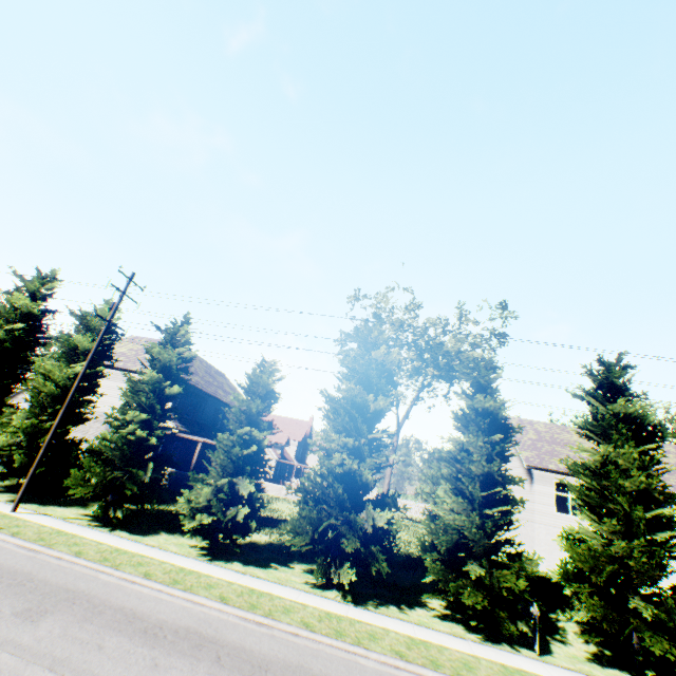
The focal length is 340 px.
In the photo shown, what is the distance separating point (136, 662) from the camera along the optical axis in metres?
6.74

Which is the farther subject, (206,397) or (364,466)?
(206,397)

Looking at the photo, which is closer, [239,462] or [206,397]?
[239,462]

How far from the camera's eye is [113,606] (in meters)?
8.66

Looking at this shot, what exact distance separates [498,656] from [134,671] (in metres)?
10.4

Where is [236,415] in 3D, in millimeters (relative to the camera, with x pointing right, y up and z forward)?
(-4952, -3772, 16422)

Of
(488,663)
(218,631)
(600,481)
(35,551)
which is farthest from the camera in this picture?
(600,481)

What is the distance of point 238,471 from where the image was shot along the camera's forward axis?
51.3 feet

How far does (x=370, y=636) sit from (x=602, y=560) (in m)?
9.49

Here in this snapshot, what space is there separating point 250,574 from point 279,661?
5671mm

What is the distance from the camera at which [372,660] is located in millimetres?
8852

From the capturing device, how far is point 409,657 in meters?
9.19

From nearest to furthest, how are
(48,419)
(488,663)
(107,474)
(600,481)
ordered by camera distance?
(488,663) < (600,481) < (107,474) < (48,419)

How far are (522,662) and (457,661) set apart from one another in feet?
8.59

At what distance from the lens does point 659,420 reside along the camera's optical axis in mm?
36438

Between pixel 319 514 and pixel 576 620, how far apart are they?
1189 centimetres

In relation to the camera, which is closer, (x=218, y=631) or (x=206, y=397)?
(x=218, y=631)

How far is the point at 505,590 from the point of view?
12.0 meters

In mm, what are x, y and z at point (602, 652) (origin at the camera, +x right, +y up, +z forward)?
(9932, -11795, 12688)

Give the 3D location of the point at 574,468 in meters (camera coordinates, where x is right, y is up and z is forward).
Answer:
(9.78, -5.41, 14.01)

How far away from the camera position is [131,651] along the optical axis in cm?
706

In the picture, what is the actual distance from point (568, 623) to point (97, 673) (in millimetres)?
16951

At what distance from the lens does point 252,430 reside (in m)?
16.2
